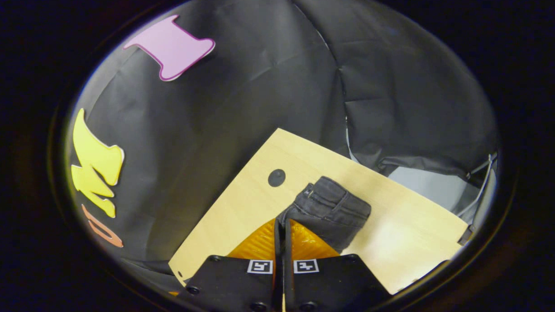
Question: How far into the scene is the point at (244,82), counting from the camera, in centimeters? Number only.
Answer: 34.4

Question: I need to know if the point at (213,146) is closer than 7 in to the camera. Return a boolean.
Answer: False

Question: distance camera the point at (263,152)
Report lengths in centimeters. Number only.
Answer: 46.8

